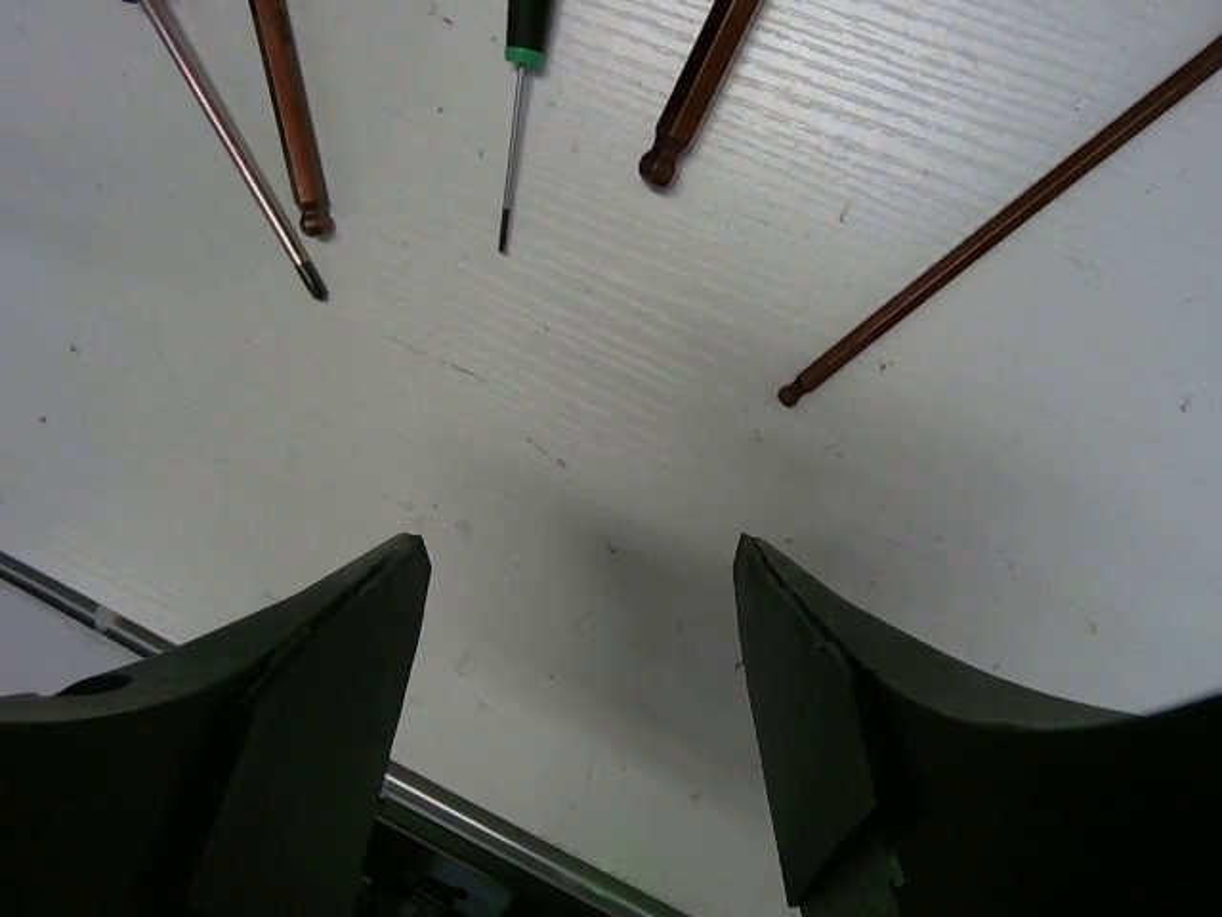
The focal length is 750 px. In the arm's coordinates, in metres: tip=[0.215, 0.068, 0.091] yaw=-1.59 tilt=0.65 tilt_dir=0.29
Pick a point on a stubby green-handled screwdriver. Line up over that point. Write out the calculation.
Stubby green-handled screwdriver: at (531, 56)
Spot straight below the gripper: (653, 453)
Gap right in the picture ~ -0.033 m
Gap up in the picture ~ 0.108 m
Picture right, in the arm's axes = (cos(yaw), sin(yaw)) = (cos(-1.59), sin(-1.59)) = (-0.019, -1.000)
Picture up, in the arm's axes = (-sin(yaw), cos(yaw)) = (1.000, -0.019)
Move = gap right * picture right + gap up * picture up = -0.033 * (-0.019, -1.000) + 0.108 * (1.000, -0.019) = (0.109, 0.031) m
New position = tip + move = (0.215, 0.068) + (0.109, 0.031) = (0.324, 0.099) m
Length of the move = sqrt(0.109**2 + 0.031**2) = 0.113 m
Lined up before moving (within 0.02 m)? 0.113 >= 0.02, so no
